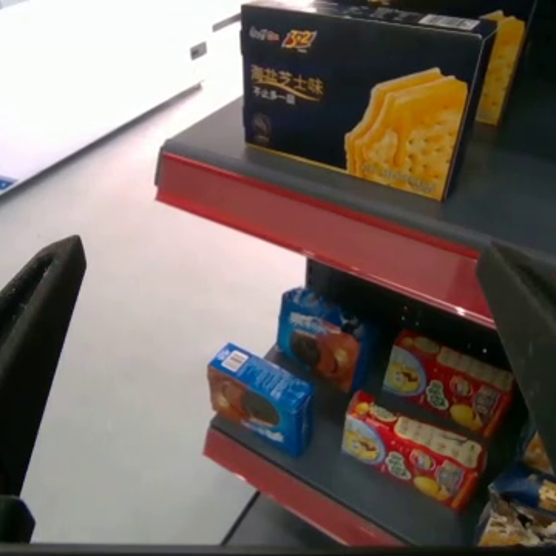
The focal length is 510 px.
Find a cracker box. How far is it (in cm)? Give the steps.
Pixel: (365, 93)
Endpoints: (242, 84), (474, 111)
Apparent size = √((474 - 242)² + (111 - 84)²) = 234 px
Real size ≈ 15.5 cm
Depth = focal length × real size / apparent size = 510 × 15.5 / 234 = 33.8 cm
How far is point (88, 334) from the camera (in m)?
1.375
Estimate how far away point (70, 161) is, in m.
2.095
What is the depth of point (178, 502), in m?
1.016
